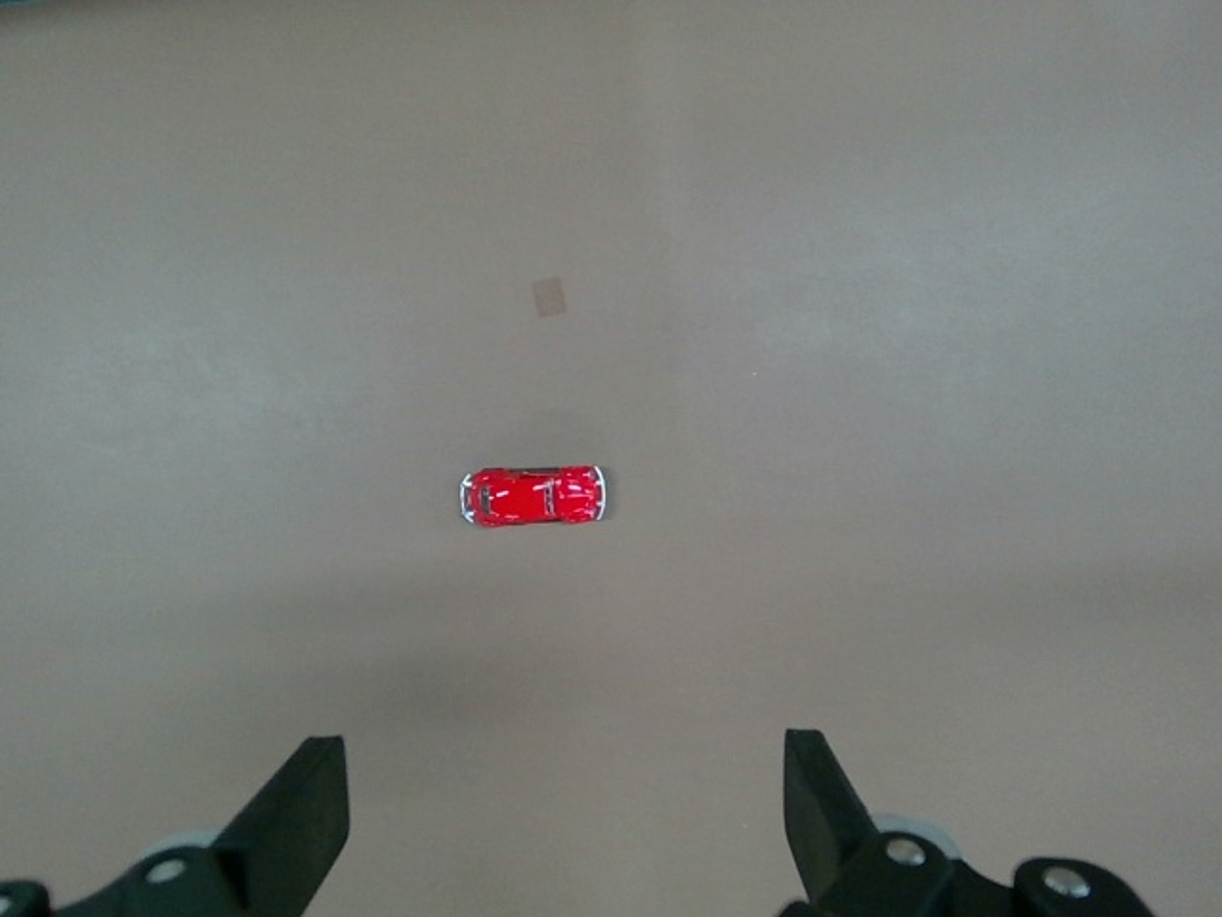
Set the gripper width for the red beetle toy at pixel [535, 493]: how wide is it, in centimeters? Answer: 4.4 cm
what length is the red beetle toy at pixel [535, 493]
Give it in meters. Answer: 0.121 m
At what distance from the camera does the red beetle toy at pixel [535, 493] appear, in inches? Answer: 22.9 in
